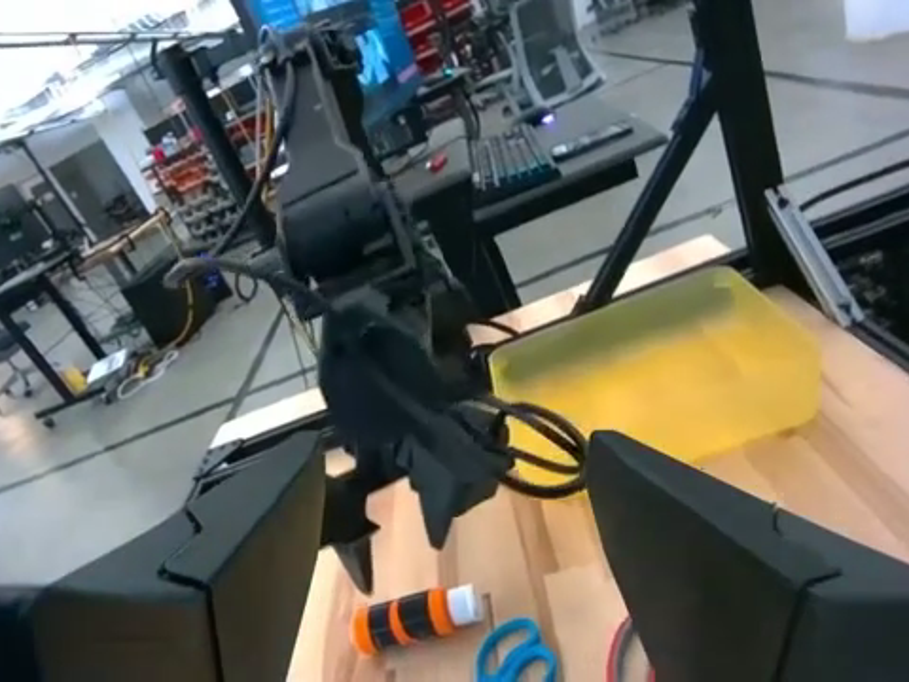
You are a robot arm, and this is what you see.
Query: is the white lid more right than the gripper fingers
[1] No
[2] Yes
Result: 2
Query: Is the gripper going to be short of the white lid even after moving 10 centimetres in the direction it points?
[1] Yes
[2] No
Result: 1
